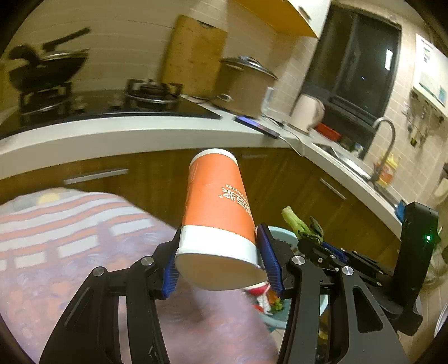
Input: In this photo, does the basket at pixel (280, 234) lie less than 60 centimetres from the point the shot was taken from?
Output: Yes.
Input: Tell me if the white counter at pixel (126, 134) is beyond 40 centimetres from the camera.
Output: No.
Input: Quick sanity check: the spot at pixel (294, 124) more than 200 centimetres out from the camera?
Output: No.
